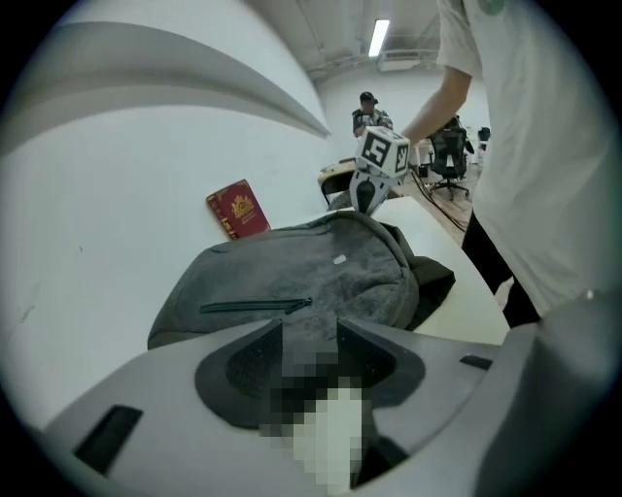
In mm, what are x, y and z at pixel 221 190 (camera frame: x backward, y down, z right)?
(-399, -180, -279)

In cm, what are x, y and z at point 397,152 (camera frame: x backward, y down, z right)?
(-20.6, -16.6, 15.0)

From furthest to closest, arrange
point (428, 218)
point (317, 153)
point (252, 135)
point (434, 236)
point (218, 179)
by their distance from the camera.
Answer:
point (317, 153) > point (252, 135) > point (218, 179) > point (428, 218) > point (434, 236)

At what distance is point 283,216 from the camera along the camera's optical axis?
0.836m

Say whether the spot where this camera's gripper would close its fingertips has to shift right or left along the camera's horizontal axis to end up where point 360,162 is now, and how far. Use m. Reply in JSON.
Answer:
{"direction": "right", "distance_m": 0.092}

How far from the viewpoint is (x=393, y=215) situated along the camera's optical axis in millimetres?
383

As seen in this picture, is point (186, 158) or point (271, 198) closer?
point (186, 158)

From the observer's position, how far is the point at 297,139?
127.8 centimetres

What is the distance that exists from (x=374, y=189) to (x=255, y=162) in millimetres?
620

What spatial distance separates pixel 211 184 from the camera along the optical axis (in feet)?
1.355

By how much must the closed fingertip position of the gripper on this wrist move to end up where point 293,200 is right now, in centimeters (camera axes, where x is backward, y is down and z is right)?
(-88.4, -39.0, -13.3)

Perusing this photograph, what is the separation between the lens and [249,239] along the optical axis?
0.329 m

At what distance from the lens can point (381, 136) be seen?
0.204m

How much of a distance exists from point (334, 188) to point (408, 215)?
3.471 feet

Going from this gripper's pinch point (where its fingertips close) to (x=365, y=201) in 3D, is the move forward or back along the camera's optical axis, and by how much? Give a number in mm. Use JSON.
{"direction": "forward", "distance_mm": 221}

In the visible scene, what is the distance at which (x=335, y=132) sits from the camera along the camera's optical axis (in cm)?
312.7

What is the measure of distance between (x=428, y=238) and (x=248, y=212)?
1.769 ft

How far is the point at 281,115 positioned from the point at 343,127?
2939 mm

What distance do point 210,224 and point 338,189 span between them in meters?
1.177

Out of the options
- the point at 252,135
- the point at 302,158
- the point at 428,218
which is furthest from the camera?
the point at 302,158

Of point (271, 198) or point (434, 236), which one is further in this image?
point (271, 198)

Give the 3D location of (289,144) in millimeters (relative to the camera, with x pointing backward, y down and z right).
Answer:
(-1070, -873, -181)

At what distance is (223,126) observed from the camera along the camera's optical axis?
1.483 ft

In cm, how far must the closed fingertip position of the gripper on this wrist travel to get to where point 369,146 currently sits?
29.1

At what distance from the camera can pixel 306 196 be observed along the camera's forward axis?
4.126ft

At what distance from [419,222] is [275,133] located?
1068 millimetres

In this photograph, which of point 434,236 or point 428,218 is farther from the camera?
point 428,218
